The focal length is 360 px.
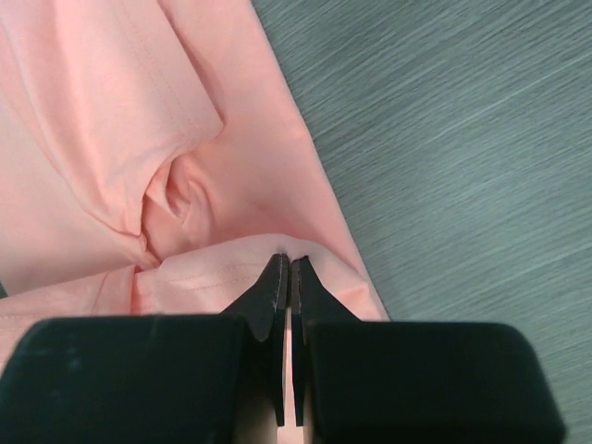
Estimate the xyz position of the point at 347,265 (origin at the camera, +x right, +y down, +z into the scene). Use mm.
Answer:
(26, 23, 189)

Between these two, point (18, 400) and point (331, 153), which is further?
point (331, 153)

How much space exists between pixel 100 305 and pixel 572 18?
11.04 inches

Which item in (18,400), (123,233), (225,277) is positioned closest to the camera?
(18,400)

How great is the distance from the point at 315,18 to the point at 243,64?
45mm

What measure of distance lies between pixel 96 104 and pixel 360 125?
0.471 ft

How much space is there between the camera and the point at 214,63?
7.68 inches

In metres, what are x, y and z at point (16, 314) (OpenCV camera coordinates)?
(-0.158, 0.053, 0.202)

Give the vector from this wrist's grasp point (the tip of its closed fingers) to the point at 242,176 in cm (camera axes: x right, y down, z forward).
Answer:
(-2.8, -4.3, 5.2)

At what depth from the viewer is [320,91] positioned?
19.6 centimetres

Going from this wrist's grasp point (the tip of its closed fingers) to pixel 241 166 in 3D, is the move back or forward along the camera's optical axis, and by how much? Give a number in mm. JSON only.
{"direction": "forward", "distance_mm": 51}

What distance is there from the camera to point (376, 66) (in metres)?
0.189

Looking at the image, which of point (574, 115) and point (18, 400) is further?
point (574, 115)

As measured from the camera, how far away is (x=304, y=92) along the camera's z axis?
197 millimetres

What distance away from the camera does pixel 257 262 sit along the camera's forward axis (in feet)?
0.541

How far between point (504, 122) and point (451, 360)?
0.190 meters

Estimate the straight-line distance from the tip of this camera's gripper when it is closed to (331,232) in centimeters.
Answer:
5.5

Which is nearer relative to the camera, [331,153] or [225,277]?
[225,277]

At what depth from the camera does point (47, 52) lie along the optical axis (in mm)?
193

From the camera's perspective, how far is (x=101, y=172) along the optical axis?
7.93 inches

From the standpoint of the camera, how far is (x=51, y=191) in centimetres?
22.6

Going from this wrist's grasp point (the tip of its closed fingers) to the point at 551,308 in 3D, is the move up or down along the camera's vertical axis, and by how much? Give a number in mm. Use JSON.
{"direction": "down", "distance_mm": 31}

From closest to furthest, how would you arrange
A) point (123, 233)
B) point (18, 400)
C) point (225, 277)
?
point (18, 400)
point (225, 277)
point (123, 233)

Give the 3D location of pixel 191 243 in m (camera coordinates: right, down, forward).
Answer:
(-0.062, 0.013, 0.210)

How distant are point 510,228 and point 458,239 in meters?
0.027

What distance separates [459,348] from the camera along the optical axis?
3.3cm

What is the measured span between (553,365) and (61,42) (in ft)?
1.081
